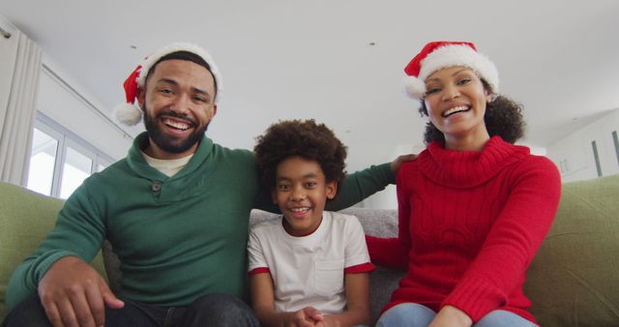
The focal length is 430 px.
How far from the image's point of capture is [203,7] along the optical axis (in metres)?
3.37

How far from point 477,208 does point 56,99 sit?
4656 mm

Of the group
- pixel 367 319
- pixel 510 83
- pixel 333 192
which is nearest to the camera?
pixel 367 319

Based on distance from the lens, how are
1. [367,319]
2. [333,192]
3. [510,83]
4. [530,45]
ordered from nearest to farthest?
[367,319]
[333,192]
[530,45]
[510,83]

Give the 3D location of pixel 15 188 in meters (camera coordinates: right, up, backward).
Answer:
(-0.80, -0.07, -1.17)

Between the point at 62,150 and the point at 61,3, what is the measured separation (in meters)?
1.93

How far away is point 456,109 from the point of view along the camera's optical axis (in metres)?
1.10

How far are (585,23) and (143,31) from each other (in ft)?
12.7

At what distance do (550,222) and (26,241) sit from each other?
1.25 meters

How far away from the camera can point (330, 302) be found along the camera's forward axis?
111cm

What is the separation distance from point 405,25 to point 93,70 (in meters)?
3.13

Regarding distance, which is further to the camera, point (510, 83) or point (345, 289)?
point (510, 83)

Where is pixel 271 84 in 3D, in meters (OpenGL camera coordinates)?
(-0.43, 0.88, -4.79)

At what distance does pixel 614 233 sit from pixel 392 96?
13.8 feet

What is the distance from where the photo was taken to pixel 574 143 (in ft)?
22.3

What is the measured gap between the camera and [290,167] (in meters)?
1.18

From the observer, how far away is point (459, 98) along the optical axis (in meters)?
1.12

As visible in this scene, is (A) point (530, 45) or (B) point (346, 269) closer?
(B) point (346, 269)

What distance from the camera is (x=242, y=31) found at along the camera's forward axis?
3734mm

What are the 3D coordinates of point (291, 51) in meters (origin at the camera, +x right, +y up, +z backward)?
(-0.17, 1.07, -4.11)

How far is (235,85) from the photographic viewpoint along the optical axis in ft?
15.7

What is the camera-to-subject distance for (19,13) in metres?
3.46

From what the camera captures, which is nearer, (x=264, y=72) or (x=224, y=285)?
(x=224, y=285)
